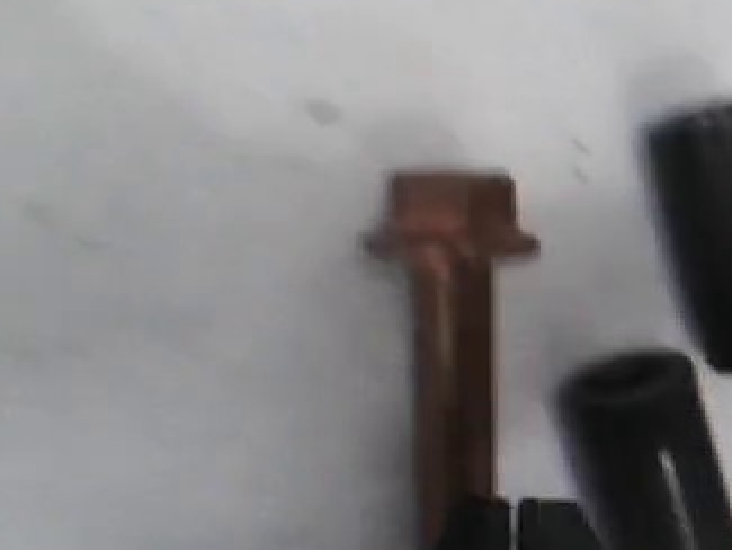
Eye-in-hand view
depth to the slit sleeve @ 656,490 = 132 mm
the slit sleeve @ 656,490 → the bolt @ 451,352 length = 32 mm
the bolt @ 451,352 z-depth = 125 mm
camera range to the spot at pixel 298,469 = 125 mm
